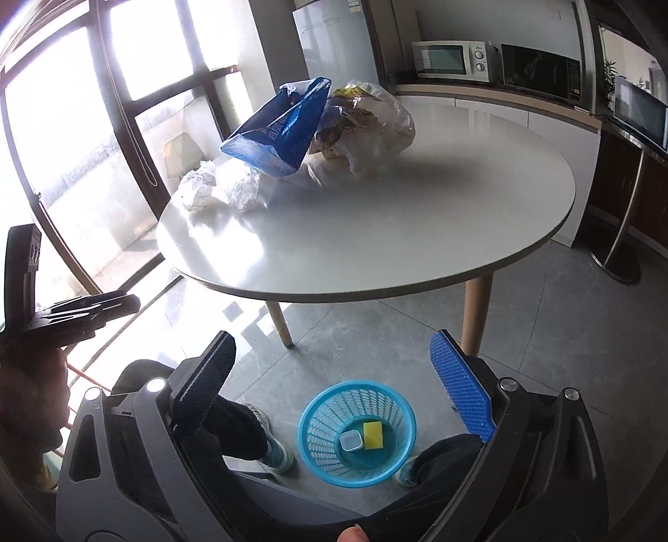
- Give the depth of the spot at (164,278) relative to the camera.
- 1530mm.
- which one closer to camera, the spot at (255,467) or the spot at (443,226)?
- The spot at (443,226).
- How far is the spot at (288,433) from me, looking through this camera?
- 720mm.
- Tell which is farther away: the spot at (444,97) or the spot at (395,262).
- The spot at (444,97).
- What is the distance between the camera and the spot at (282,63)?
- 1310mm.
